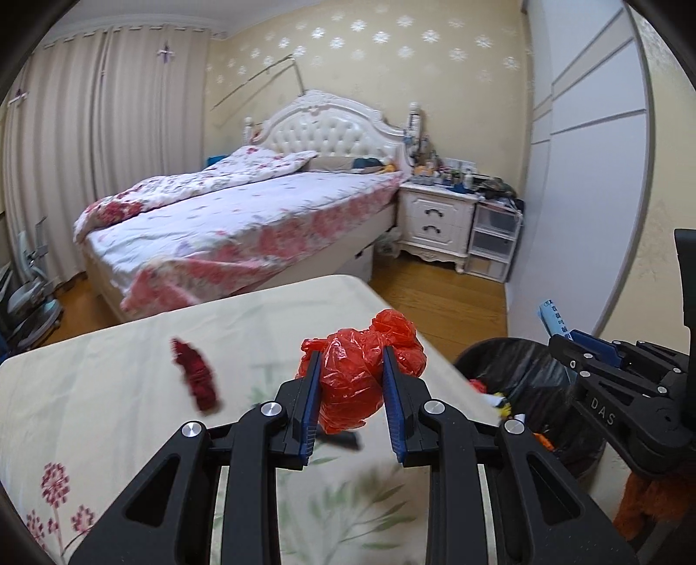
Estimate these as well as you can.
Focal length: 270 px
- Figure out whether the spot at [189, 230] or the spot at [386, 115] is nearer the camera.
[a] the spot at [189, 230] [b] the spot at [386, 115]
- [a]
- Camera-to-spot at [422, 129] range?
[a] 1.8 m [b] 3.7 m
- [a]
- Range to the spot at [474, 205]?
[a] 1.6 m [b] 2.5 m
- [a]
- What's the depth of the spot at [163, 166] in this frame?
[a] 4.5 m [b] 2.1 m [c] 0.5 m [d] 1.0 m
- [b]
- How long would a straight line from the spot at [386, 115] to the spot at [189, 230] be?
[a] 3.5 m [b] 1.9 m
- [b]
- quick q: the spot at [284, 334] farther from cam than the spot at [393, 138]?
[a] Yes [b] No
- [b]
